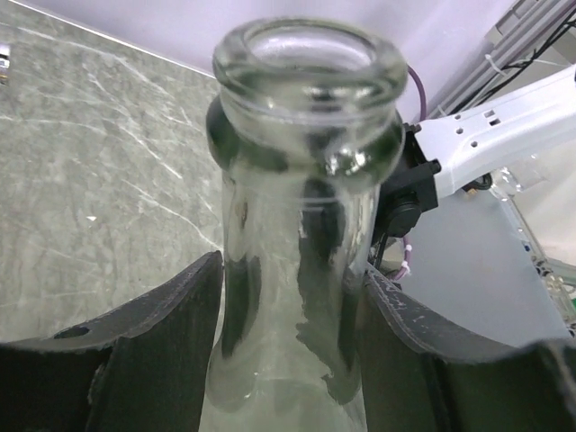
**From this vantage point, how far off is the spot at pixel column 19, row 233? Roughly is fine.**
0.29 m

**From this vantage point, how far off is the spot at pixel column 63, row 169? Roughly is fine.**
0.34 m

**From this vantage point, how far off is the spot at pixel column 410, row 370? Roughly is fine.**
0.07 m

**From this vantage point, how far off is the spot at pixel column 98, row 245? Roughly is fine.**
0.32 m

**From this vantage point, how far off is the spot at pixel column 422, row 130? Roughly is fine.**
0.36 m

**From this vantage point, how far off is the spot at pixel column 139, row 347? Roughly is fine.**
0.07 m

